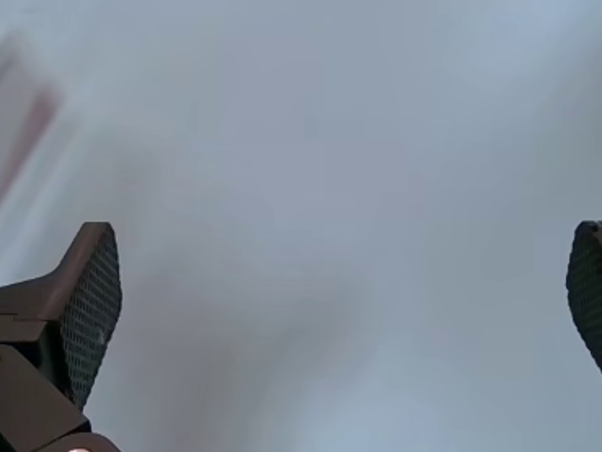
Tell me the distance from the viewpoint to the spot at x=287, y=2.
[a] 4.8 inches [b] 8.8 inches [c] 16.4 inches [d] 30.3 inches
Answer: c
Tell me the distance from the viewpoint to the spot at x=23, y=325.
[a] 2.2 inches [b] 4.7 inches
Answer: b
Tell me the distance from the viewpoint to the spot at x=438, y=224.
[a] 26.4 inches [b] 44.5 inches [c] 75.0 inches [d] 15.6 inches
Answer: d
